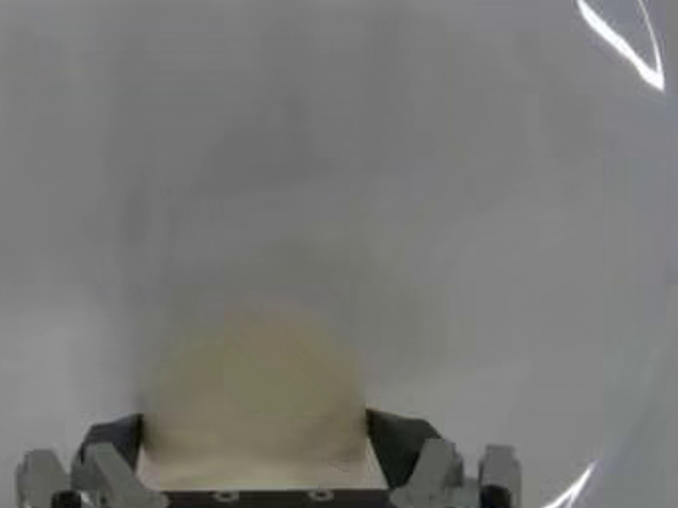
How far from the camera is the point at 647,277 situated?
29.0 cm

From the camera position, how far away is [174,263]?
0.223m

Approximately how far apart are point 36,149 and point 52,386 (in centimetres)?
8.0

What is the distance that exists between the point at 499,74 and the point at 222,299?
134 mm

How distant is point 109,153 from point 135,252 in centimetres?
3.5

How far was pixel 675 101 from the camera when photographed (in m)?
0.288

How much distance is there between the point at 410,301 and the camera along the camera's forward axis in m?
0.256

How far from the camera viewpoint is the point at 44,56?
201 mm

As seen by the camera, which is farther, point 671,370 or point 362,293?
point 671,370

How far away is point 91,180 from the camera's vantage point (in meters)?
0.210

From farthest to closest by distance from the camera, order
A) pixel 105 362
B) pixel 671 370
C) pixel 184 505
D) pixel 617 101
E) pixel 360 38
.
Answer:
pixel 671 370 > pixel 617 101 > pixel 360 38 > pixel 105 362 > pixel 184 505

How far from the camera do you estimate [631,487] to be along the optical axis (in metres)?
0.302

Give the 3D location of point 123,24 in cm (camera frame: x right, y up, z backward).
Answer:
(-7.2, 7.6, -21.0)

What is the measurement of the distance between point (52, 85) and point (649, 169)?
228mm

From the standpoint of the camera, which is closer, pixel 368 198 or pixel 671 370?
pixel 368 198

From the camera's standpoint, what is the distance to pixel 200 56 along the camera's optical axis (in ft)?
0.724

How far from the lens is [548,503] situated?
28.4 centimetres

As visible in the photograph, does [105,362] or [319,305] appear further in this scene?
[319,305]

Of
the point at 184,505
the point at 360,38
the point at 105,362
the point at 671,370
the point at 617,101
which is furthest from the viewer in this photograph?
the point at 671,370

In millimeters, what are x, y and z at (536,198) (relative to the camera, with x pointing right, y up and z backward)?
(75, 21, -270)

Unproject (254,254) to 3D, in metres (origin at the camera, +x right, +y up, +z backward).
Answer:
(-0.031, 0.000, -0.233)

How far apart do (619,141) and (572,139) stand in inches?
0.75

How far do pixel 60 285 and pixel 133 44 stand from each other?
84 mm
